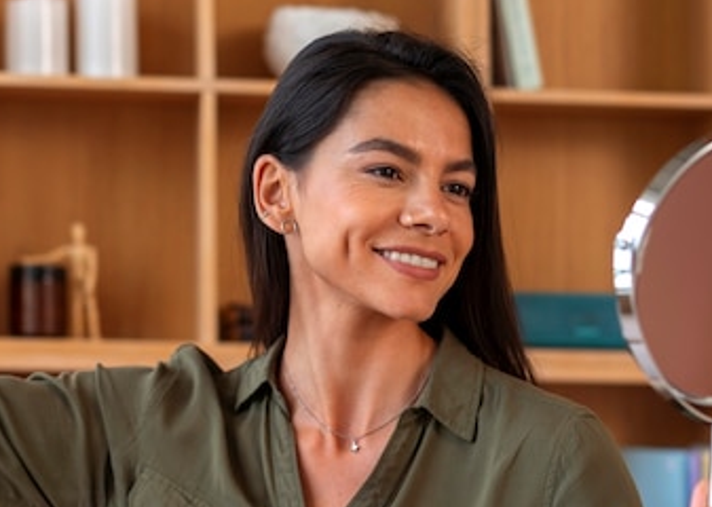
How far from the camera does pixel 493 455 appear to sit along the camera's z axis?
166cm

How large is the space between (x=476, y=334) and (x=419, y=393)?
0.12 metres

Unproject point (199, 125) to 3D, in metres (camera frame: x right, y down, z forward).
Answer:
(-0.28, -0.23, 3.25)

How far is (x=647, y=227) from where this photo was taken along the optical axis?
1.03 metres

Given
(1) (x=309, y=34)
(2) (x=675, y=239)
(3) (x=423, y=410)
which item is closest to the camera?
(2) (x=675, y=239)

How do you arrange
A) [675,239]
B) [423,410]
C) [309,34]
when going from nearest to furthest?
[675,239], [423,410], [309,34]

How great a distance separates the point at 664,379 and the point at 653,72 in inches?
106

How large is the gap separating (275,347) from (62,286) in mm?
1505

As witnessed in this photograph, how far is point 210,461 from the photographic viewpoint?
5.74 ft

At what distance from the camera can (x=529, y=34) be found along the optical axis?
11.0 ft

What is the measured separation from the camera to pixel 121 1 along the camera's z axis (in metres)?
3.29

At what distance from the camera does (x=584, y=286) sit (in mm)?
3605

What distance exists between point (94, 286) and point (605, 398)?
40.8 inches

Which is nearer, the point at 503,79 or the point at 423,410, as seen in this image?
the point at 423,410

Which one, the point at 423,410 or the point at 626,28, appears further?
the point at 626,28

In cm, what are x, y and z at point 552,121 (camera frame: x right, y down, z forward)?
(39, -26, 362)

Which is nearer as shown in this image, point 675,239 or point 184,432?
point 675,239

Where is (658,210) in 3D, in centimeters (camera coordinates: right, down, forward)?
(17, -2, 103)

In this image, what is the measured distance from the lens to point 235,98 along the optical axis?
3.37 metres

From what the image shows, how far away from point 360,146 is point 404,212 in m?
0.10

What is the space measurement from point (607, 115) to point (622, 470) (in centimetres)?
203

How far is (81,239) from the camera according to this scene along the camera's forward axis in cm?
331

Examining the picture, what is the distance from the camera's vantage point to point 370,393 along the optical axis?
1765 mm
